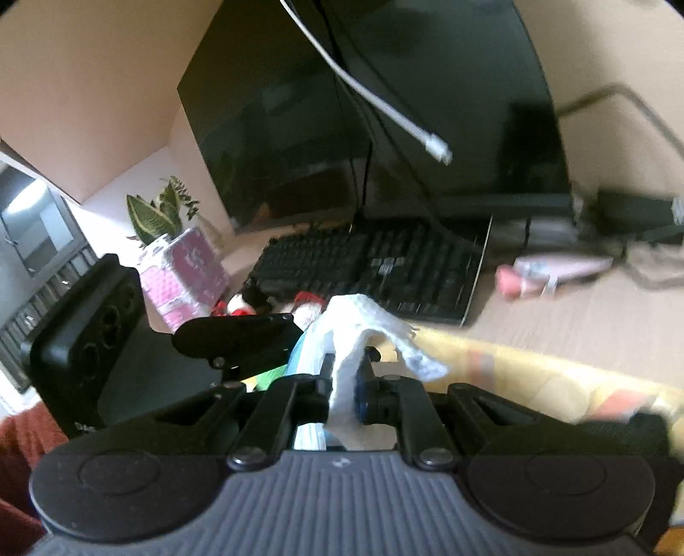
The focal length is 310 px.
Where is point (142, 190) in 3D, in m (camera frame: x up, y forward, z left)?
(0.492, 1.333, 1.014)

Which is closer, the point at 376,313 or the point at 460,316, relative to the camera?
the point at 376,313

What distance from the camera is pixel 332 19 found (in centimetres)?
23.2

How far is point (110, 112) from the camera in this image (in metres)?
0.63

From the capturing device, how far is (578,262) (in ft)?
0.78

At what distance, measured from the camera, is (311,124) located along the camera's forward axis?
0.36 m

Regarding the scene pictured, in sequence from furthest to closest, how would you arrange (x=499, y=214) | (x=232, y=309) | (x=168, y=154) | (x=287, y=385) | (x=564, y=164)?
(x=168, y=154) → (x=232, y=309) → (x=499, y=214) → (x=564, y=164) → (x=287, y=385)

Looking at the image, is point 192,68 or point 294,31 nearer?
point 294,31

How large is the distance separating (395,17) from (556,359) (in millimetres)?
304

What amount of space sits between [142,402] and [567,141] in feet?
1.46

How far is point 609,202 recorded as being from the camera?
0.24 metres

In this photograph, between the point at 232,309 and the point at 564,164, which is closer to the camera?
the point at 564,164

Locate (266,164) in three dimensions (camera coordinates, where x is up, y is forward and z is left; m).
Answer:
(0.201, 0.485, 0.125)

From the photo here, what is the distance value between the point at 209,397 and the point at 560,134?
243mm

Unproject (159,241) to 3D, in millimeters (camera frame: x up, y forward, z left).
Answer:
(99, 601, 395)

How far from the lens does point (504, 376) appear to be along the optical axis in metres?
0.21

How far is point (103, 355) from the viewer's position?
12.2 cm

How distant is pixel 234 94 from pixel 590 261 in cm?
54.3

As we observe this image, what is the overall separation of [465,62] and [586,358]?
240mm

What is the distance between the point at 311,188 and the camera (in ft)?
1.43

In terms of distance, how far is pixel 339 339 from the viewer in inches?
5.22

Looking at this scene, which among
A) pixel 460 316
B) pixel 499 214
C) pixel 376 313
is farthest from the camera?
pixel 460 316

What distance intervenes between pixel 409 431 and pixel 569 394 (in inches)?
7.12
